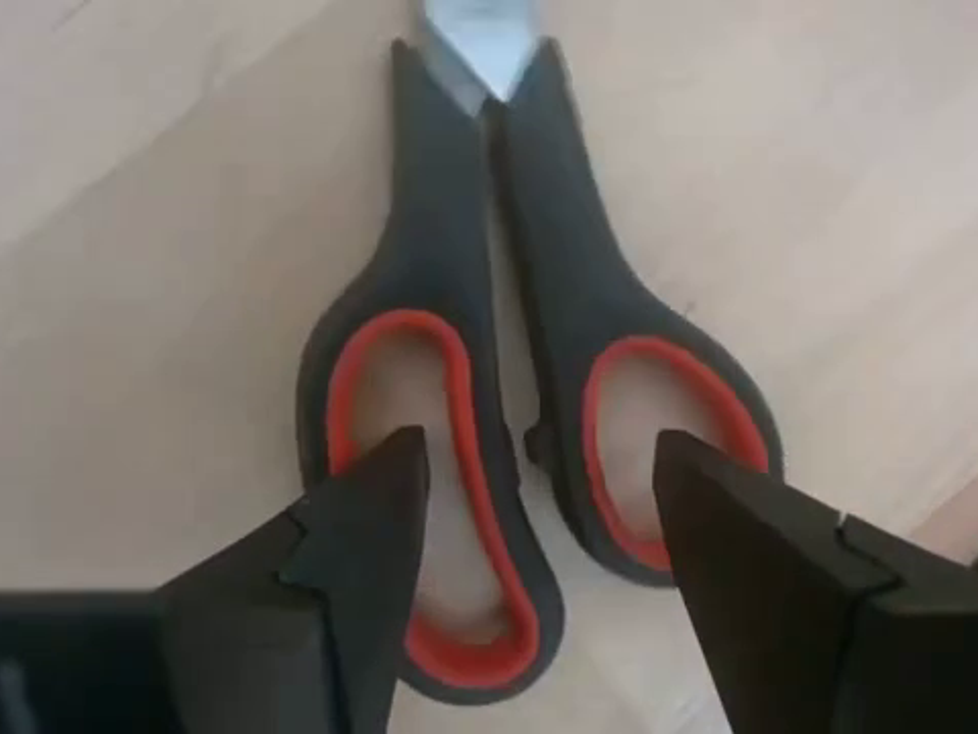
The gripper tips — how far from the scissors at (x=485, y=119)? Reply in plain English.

About 2.2 inches.

